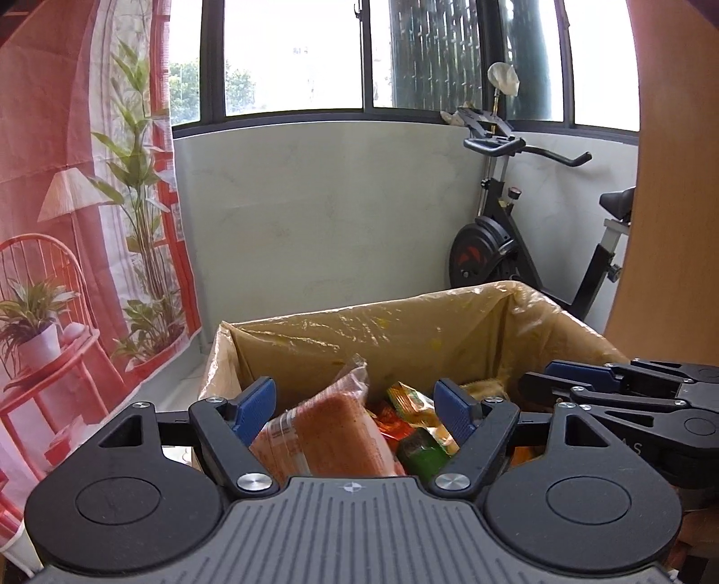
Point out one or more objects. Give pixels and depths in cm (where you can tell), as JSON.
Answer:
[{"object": "clear-wrapped orange snack pack", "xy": [333, 427]}, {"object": "printed pink room-scene curtain", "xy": [81, 216], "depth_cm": 69.0}, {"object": "plastic-lined cardboard box", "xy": [360, 333], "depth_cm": 29.1}]

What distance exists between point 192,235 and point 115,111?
73.0cm

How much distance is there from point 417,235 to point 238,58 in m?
1.30

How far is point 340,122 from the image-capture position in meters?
1.38

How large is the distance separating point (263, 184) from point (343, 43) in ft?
2.85

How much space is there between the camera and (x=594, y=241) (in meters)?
1.06

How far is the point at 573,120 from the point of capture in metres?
1.16

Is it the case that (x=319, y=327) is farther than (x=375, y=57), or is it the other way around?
(x=375, y=57)

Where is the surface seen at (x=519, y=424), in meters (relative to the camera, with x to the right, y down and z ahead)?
(0.049, 0.037, 0.089)

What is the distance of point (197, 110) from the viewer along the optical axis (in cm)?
128.9

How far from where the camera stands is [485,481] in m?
0.06

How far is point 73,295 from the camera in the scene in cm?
69.3

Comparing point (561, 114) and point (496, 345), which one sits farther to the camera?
point (561, 114)

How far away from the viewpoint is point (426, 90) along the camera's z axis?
1556 millimetres

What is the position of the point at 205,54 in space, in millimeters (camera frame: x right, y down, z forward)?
(-737, -1205, 1161)

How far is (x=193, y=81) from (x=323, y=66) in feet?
2.14

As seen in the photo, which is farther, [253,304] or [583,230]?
[253,304]

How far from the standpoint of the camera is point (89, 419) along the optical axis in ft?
2.38
